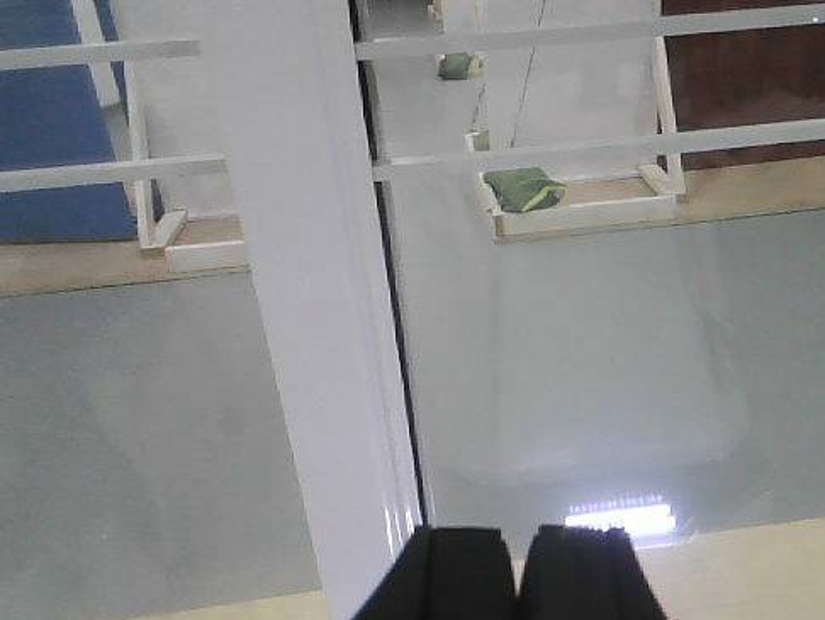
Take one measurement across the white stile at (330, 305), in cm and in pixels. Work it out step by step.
Real size ≈ 7.8 cm
Endpoints: (262, 315), (388, 297)
Apparent size = √((388 − 262)² + (315 − 297)²) = 127 px
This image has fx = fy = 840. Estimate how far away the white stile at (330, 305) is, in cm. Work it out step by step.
Distance = focal length × real size ÷ apparent size = 840 × 7.8 ÷ 127 = 51.6 cm
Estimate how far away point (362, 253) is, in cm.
49.6
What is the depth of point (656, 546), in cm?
70.5
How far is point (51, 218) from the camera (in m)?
0.49
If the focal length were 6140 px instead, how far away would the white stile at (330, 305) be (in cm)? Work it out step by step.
Distance = focal length × real size ÷ apparent size = 6140 × 7.8 ÷ 127 = 377.1 cm
